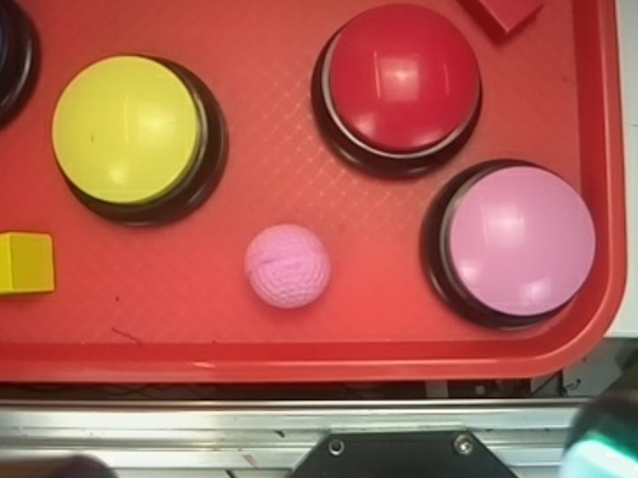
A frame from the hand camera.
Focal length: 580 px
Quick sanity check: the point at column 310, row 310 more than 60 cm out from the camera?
nope
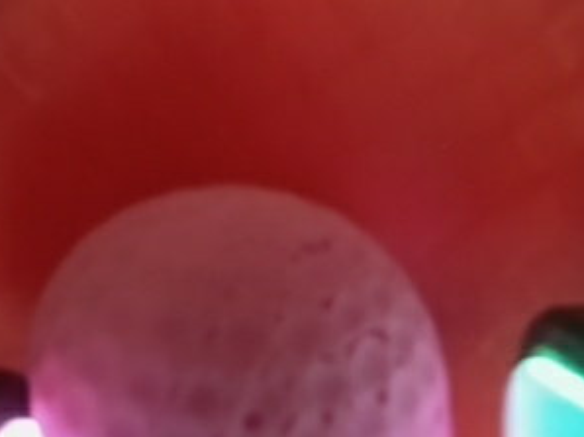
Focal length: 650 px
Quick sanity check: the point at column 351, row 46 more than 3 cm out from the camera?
yep
